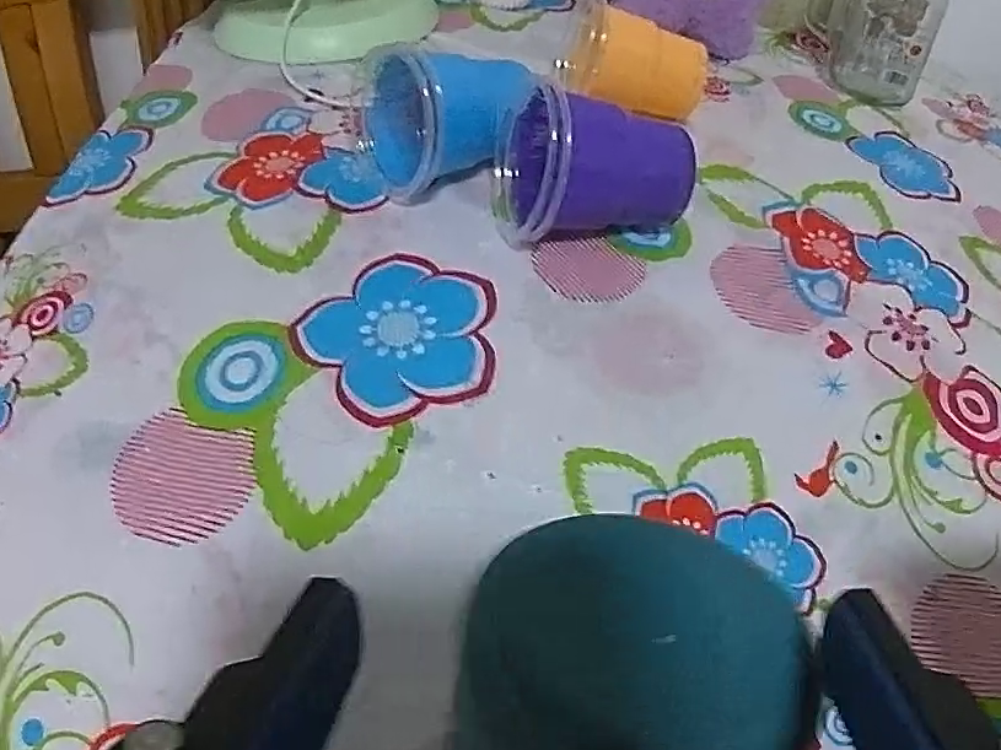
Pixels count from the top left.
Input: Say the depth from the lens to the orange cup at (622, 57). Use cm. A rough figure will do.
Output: 41 cm
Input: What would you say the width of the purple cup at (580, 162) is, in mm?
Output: 61 mm
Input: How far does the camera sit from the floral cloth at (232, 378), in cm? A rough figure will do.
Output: 27 cm
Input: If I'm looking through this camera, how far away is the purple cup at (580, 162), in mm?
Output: 309 mm
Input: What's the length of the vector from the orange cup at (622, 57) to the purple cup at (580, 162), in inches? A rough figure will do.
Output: 5 in
